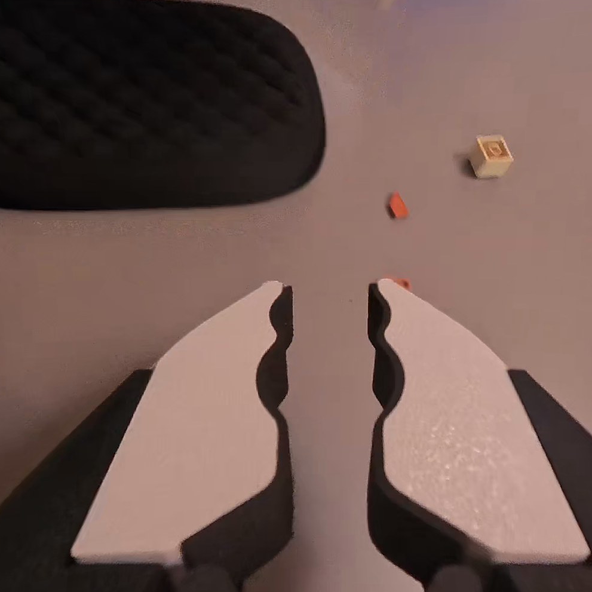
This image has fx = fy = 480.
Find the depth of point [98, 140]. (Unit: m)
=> 0.220
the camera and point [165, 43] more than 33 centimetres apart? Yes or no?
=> no
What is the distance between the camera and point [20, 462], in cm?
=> 17.5
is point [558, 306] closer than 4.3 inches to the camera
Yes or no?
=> no
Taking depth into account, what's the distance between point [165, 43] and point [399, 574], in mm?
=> 264
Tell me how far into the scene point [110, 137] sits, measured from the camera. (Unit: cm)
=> 22.2
